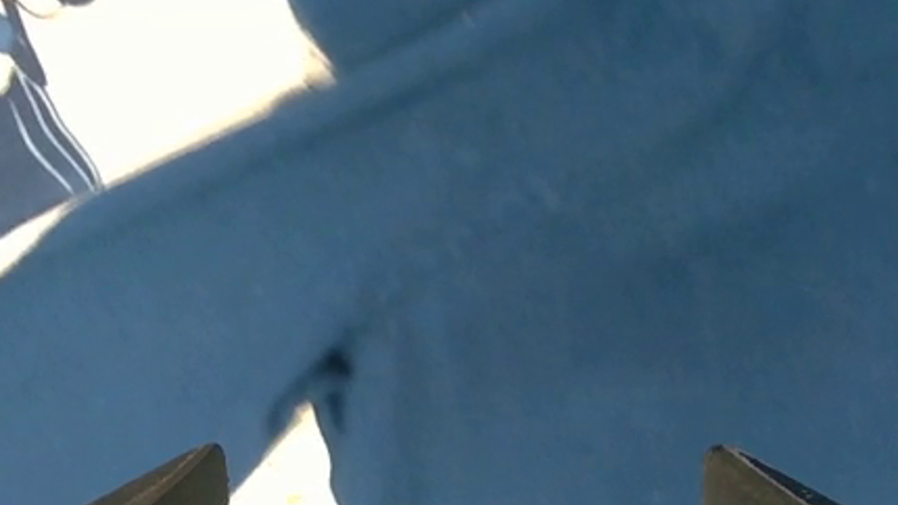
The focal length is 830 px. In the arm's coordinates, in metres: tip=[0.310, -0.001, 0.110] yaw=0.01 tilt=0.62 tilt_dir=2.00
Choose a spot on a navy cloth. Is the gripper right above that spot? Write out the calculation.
Navy cloth: pixel (612, 207)
Where the gripper would land: (563, 325)
Offset right in the picture ≈ 0.013 m
Offset up in the picture ≈ 0.035 m
Picture right, in the arm's axes = (cos(yaw), sin(yaw)) = (cos(0.01), sin(0.01)) = (1.000, 0.010)
Picture up, in the arm's axes = (-sin(yaw), cos(yaw)) = (-0.010, 1.000)
Move = offset right × picture right + offset up × picture up = 0.013 × (1.000, 0.010) + 0.035 × (-0.010, 1.000) = (0.013, 0.035) m
New position = tip + move = (0.310, -0.001) + (0.013, 0.035) = (0.323, 0.034) m
Length of the move = √(0.013² + 0.035²) = 0.037 m
Lined up (within 0.02 m)? 0.037 ≥ 0.02, so no
